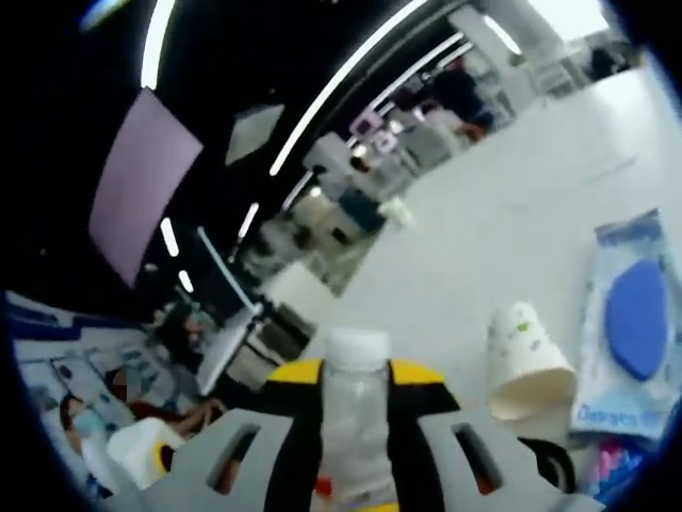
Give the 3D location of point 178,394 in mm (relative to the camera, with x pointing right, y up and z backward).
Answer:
(-2631, -2027, -2220)

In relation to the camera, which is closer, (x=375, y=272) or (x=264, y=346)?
(x=375, y=272)

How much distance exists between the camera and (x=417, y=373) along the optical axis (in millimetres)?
93

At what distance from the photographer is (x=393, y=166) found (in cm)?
259.7

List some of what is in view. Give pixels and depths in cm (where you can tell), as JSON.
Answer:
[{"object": "white cap", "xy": [357, 346], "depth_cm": 10.1}, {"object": "blue packet", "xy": [631, 332]}]

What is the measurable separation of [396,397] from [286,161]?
4894mm

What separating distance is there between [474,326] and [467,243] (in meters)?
0.180

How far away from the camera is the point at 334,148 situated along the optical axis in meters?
4.175

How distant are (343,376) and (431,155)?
2649 millimetres

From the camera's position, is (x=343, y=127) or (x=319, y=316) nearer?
(x=319, y=316)

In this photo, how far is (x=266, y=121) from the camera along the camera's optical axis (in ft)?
8.728

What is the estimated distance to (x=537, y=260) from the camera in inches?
8.39

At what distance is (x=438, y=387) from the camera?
80 millimetres

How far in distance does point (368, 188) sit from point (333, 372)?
2.825m

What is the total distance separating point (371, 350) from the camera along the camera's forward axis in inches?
3.96

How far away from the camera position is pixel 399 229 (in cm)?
67.7

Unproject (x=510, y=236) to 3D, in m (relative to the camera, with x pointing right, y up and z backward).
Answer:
(0.242, 0.037, -0.282)

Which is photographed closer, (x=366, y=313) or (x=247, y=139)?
(x=366, y=313)
